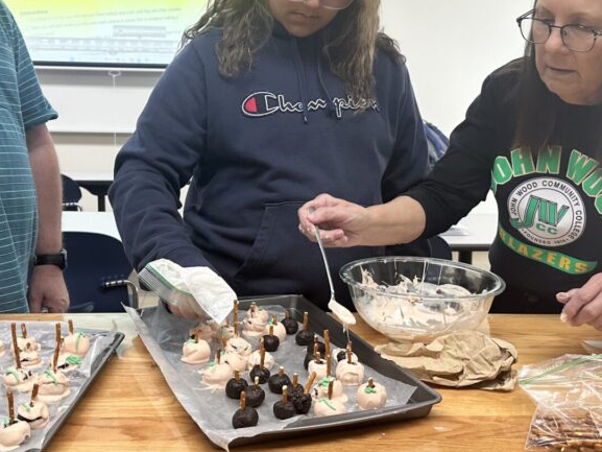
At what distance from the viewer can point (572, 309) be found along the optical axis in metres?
1.25

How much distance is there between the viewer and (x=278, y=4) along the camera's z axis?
1569 millimetres

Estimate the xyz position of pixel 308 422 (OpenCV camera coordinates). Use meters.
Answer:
(0.01, 0.27, 1.02)

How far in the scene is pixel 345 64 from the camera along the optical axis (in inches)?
64.4

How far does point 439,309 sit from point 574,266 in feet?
1.33

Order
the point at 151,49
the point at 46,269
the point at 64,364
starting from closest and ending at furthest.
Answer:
the point at 64,364
the point at 46,269
the point at 151,49

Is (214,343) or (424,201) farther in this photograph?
(424,201)

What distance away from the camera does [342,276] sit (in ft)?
4.66

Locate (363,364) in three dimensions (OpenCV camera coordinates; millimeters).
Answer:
(102, 229, 1236)

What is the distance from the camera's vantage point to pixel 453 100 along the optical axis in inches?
207

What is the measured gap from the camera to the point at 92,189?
4311 millimetres

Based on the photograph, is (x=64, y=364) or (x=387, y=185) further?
(x=387, y=185)

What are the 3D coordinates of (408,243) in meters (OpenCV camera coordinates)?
(0.26, 0.04, 1.78)

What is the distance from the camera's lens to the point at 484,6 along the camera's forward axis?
5098 millimetres

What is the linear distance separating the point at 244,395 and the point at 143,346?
34cm

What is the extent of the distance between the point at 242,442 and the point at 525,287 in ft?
2.88

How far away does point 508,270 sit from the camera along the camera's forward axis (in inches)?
65.5

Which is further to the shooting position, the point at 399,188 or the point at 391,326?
the point at 399,188

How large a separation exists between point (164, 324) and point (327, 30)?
0.75 metres

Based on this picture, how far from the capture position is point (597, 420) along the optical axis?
109 cm

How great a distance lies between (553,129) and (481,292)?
40 cm

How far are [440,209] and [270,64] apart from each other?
0.50 meters

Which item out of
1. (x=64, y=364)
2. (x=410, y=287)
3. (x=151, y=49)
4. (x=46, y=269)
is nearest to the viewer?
(x=64, y=364)
